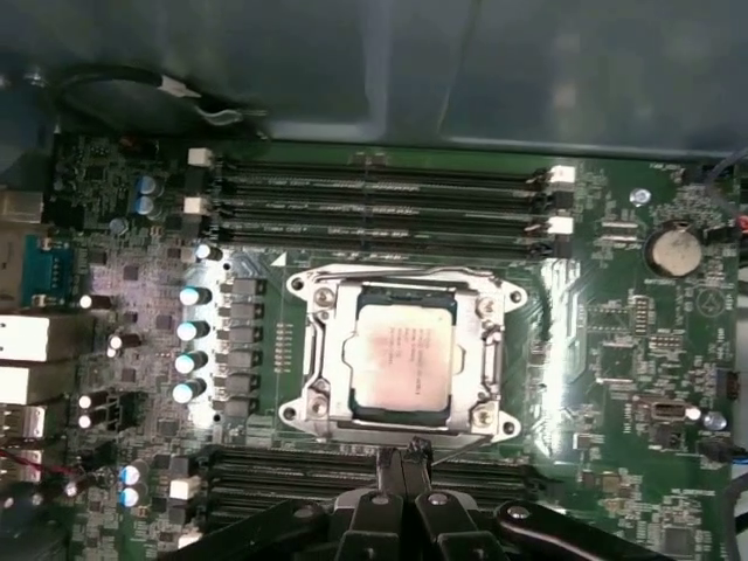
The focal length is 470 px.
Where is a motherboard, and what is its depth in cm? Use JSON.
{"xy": [297, 306], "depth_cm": 20.4}
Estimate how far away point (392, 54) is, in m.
0.14
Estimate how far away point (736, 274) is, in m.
0.20
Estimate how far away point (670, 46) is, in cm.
12.1
